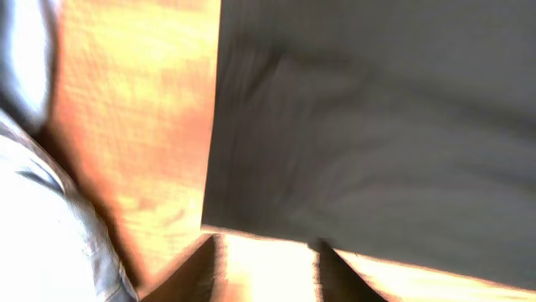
Q: How far away along the pointing direction is the cloth near column 373, row 155 from the gripper fingertips (inches)? Round it. Return JSON.
A: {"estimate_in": 5}
Q: Do you need to move left to be aligned with the cloth near column 373, row 155? Return JSON.
A: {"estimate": false}
